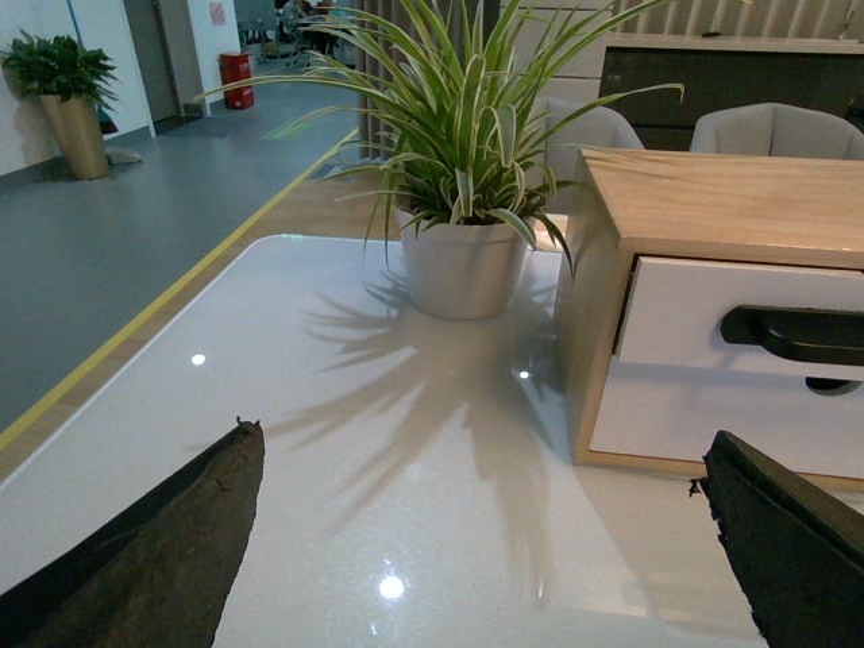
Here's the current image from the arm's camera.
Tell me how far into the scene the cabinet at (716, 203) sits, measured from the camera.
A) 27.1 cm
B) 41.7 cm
B
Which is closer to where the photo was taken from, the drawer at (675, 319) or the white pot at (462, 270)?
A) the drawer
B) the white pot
A
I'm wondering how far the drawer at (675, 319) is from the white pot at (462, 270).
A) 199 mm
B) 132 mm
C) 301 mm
C
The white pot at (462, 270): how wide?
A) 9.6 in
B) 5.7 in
B
